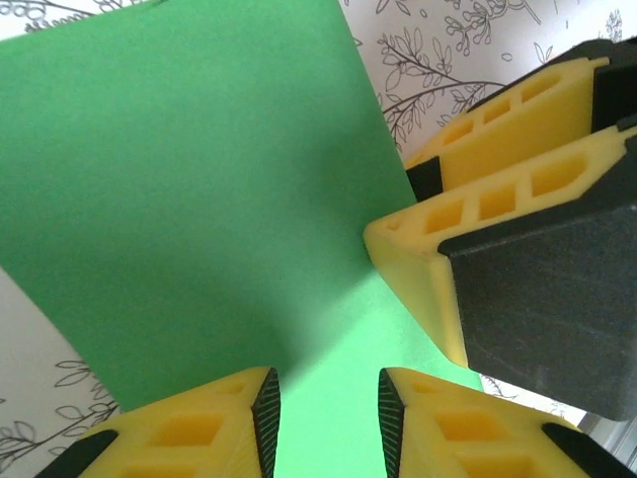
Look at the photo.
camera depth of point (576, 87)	91 millimeters
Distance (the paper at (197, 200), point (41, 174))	32 millimeters
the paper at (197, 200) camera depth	95 millimeters
